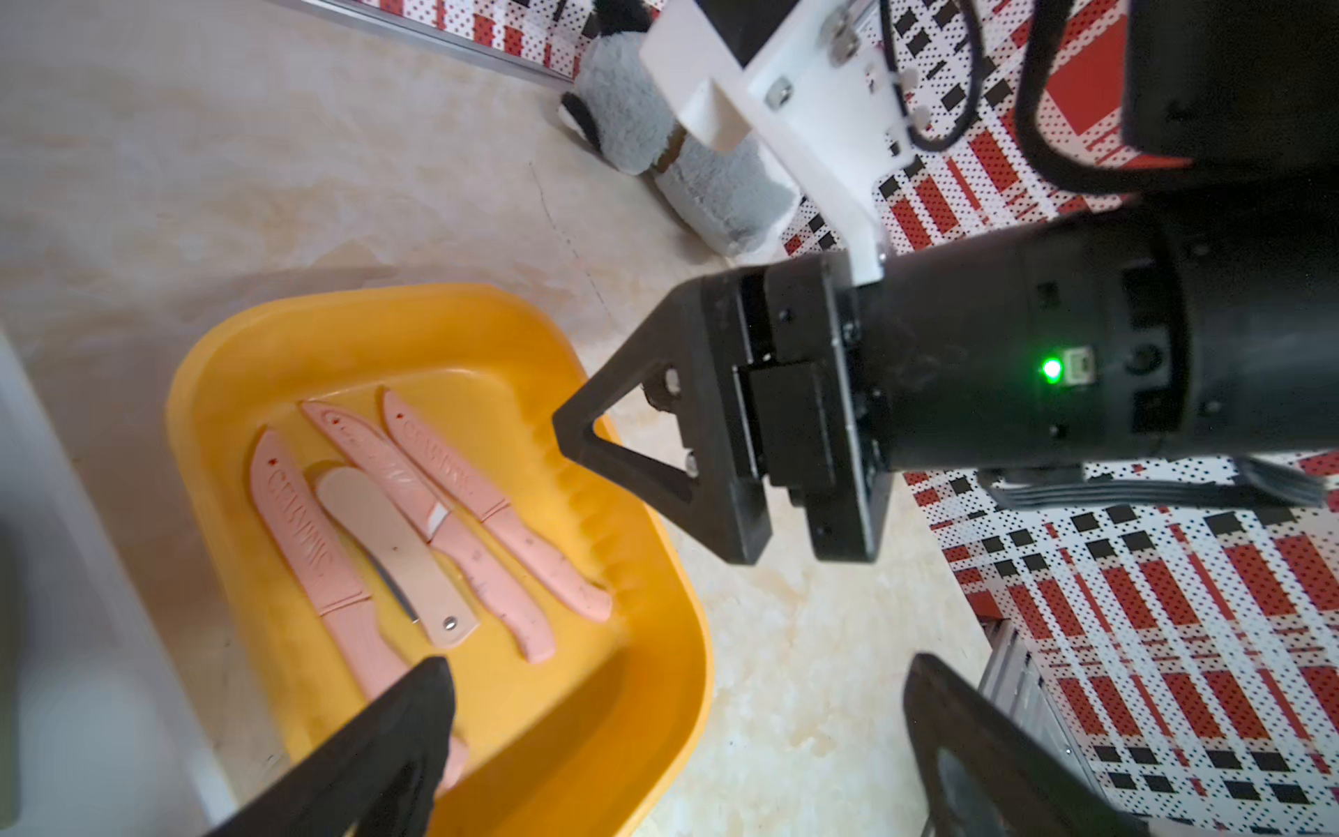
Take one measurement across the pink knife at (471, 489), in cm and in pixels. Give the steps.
Physical span ≈ 16.9 cm
Opposite edges: (382, 404), (607, 619)
Span in pixels = √((607 - 382)² + (619 - 404)²) = 311 px
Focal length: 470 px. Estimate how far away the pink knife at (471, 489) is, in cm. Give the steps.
Depth = focal length · physical span / span in pixels = 470 · 16.9 / 311 = 25.5 cm
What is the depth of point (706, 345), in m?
0.111
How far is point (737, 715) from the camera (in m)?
0.312
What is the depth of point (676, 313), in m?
0.114
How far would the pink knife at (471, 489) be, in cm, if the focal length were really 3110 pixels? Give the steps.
Depth = focal length · physical span / span in pixels = 3110 · 16.9 / 311 = 169.0 cm
